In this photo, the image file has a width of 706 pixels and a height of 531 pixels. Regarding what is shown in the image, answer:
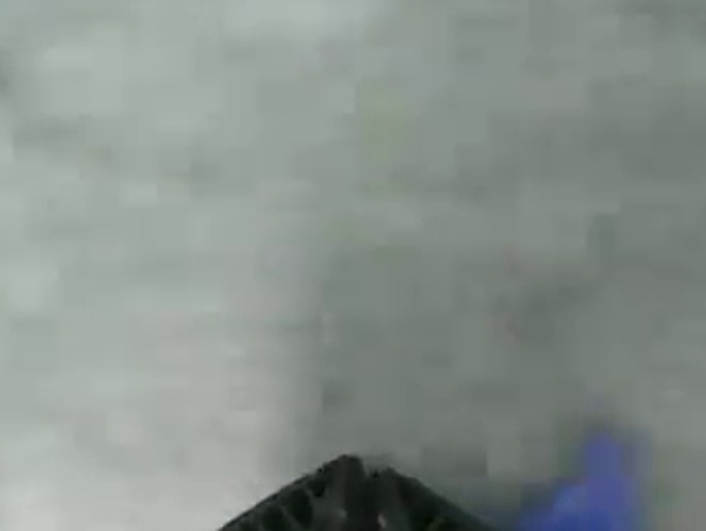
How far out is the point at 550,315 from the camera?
0.11 meters

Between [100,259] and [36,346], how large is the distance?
0.047 feet

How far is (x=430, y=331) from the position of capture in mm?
117

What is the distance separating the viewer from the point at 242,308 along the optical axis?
4.72 inches

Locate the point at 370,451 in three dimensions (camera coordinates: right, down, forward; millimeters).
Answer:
(2, 24, 119)

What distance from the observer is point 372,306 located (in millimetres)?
118

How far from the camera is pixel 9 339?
124mm

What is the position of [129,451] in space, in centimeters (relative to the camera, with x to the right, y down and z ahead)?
(-2.9, 2.4, 12.4)

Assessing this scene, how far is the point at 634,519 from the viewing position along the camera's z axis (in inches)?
4.55

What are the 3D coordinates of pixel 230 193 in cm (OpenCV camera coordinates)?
(-1.5, -0.9, 11.9)

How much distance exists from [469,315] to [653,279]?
23mm

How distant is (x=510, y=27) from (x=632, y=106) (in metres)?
0.02

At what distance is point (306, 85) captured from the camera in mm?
116

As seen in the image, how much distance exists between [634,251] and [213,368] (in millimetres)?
55

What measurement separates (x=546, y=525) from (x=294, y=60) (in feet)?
0.22

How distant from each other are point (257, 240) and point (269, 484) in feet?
0.10

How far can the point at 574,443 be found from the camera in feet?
0.38

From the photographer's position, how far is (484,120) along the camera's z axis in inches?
4.48
